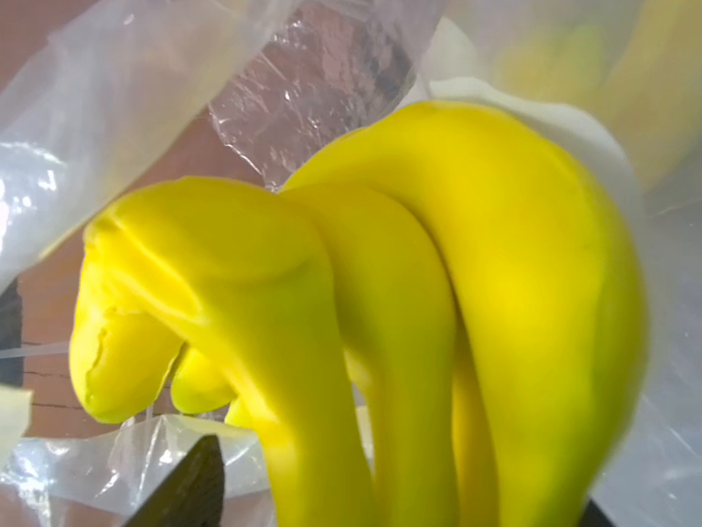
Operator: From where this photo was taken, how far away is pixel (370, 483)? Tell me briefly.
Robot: Its depth is about 76 millimetres.
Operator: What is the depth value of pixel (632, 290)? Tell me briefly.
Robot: It's roughly 71 millimetres from the lens.
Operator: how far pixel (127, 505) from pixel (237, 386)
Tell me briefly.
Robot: I get 426 millimetres.
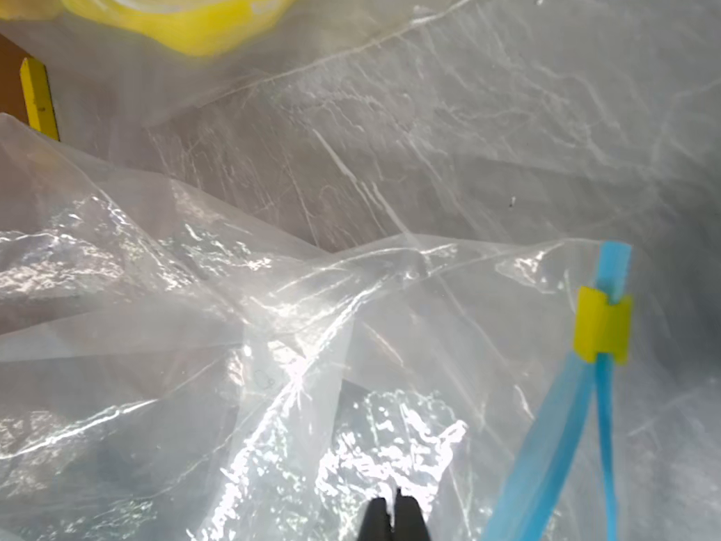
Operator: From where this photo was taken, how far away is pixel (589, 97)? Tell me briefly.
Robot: Its depth is about 120 millimetres.
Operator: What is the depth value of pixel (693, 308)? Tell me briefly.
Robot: It's roughly 110 millimetres from the lens.
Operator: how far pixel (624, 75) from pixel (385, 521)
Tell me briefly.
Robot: I get 112 millimetres.
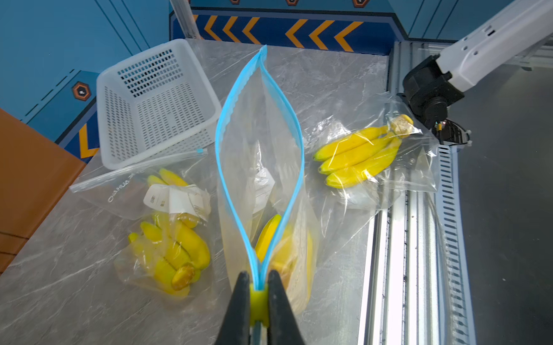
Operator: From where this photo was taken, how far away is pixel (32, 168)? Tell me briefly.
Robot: Its depth is about 447 millimetres.
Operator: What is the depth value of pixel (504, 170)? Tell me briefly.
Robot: It's roughly 455 millimetres from the lens.
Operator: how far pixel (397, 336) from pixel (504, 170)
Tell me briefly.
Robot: I get 371 millimetres.
